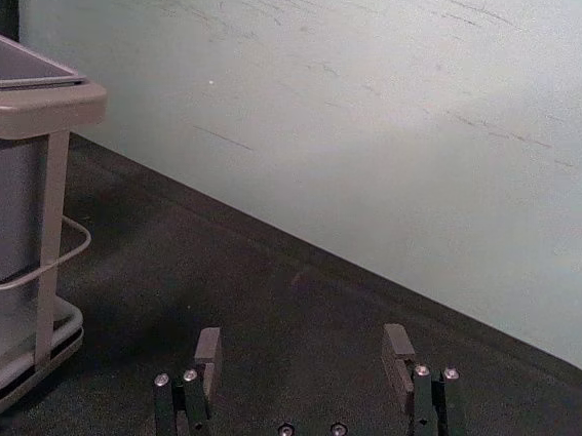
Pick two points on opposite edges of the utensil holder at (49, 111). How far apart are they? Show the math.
Real size ≈ 17.2 cm
Edge pixels: (26, 48), (26, 393)
Size in pixels = 393 - 48 = 345 px
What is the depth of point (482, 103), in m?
0.61
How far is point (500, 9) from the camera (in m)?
0.56
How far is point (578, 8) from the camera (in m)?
0.54
